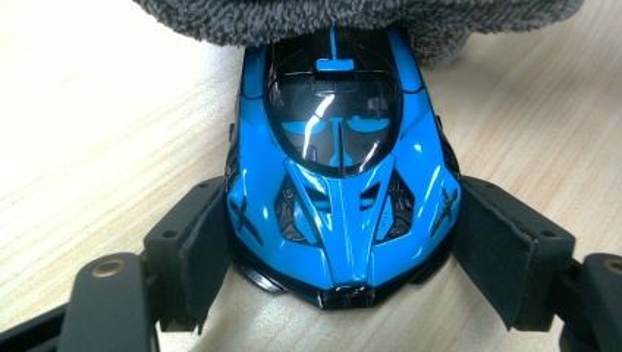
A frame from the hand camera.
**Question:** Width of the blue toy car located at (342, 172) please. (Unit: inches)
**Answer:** 2.4 inches

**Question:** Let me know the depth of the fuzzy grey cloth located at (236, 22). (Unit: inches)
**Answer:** 3.5 inches

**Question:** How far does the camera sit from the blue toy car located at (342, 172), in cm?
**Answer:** 8.2 centimeters

